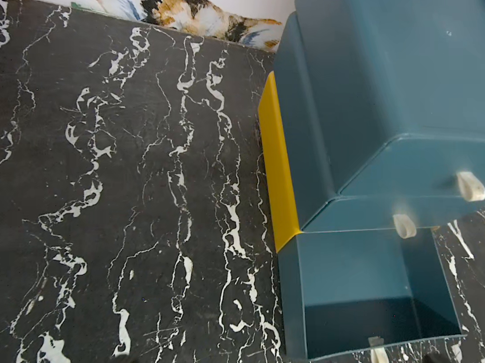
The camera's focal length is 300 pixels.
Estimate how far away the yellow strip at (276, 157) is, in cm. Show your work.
Physical span ≈ 19.3 cm
Opposite edges: (266, 81), (288, 241)
Span in the image = √((288 - 266)² + (241 - 81)²) = 162 px
Depth = focal length × physical span / span in the image = 300 × 19.3 / 162 = 35.7 cm
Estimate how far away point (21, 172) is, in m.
0.302
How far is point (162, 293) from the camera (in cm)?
29.9
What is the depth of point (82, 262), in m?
0.288
